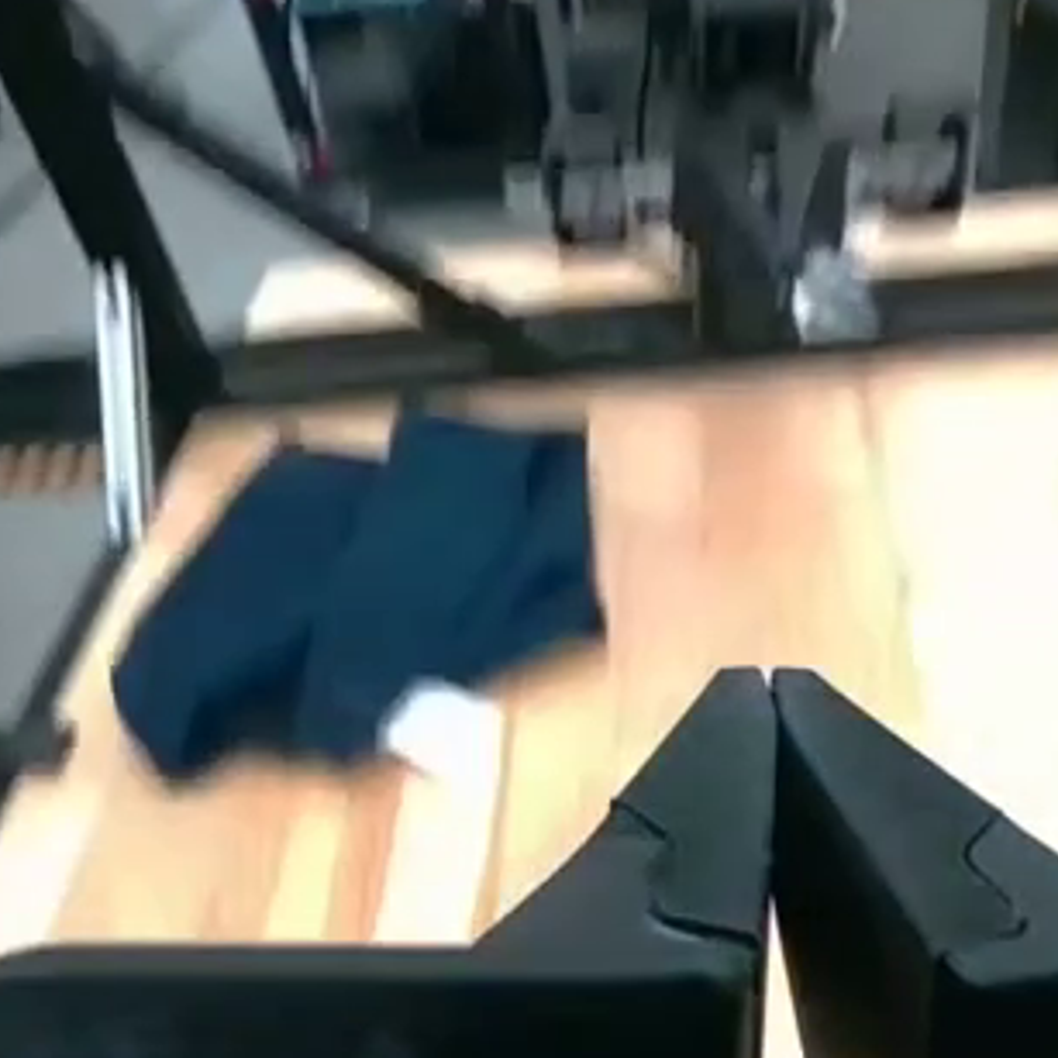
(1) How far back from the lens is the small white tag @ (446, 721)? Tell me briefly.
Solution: Somewhere near 19.9 in.
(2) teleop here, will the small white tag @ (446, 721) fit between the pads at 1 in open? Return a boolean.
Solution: false
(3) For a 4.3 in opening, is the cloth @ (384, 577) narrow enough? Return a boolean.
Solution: false
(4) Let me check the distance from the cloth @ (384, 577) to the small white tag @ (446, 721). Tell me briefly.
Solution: ~3.1 in
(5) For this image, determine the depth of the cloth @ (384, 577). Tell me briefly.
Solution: About 21.0 in from the camera.
